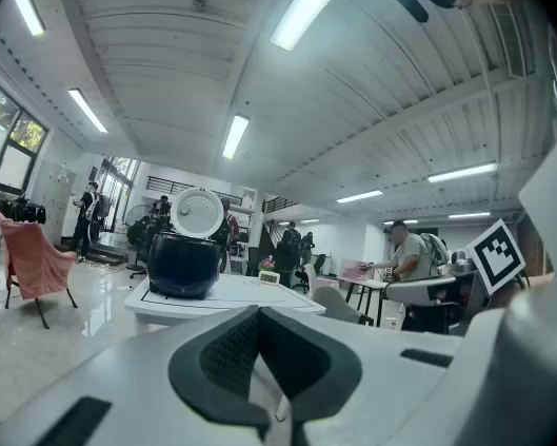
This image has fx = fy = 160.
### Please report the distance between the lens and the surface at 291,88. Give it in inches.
Roughly 64.0 in.

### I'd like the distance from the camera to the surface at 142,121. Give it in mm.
Roughly 2061 mm.

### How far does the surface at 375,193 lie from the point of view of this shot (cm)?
Roughly 326.6 cm.

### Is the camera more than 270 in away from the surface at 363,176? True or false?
False.

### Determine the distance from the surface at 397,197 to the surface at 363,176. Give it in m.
Roughly 1.610 m.

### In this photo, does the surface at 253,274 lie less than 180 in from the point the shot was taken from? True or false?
True.

